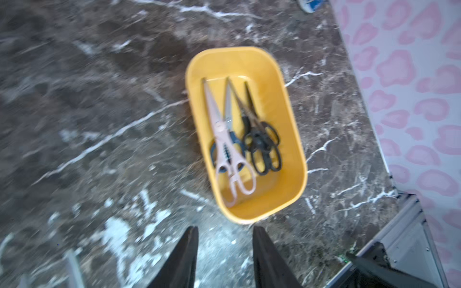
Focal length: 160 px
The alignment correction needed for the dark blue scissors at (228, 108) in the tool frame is 0.5cm right and 0.6cm up.
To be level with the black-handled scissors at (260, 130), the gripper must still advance 21.3cm.
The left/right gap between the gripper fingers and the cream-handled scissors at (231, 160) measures 1.0cm right.
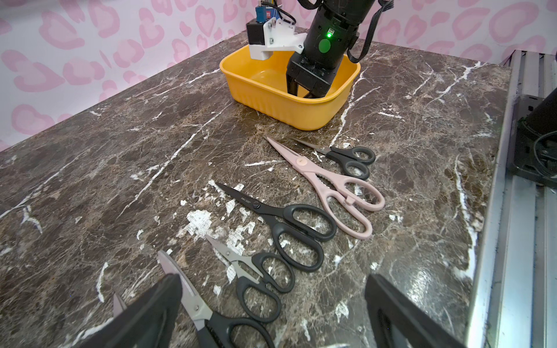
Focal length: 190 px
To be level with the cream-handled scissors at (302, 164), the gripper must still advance 19.8cm.
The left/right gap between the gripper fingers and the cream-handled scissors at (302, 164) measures 4.4cm right.
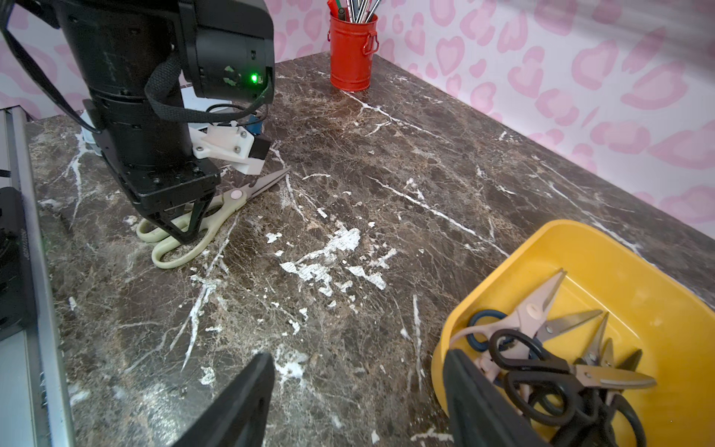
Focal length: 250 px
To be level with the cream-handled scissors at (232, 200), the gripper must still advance 23.5cm.
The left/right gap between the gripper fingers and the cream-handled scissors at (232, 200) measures 16.0cm left.
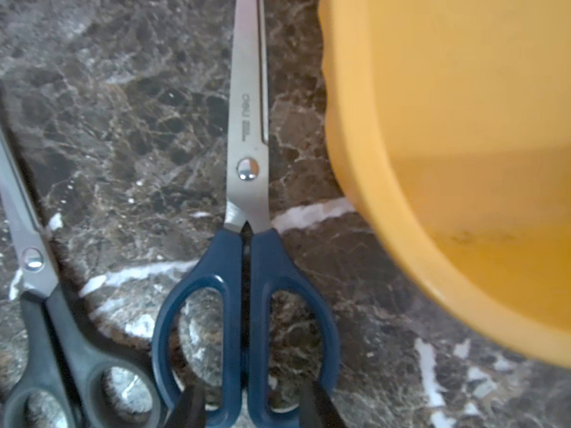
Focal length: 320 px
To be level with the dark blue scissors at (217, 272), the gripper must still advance 3.1cm.
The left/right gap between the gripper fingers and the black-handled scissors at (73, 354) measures 6.6cm left.
